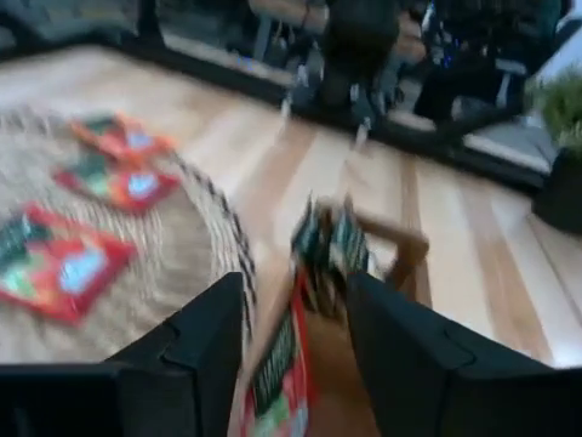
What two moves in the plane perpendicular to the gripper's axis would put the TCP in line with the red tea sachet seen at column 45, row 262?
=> 0.129 meters to the left, 0.039 meters down
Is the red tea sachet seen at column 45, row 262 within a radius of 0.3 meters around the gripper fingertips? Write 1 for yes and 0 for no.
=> 1
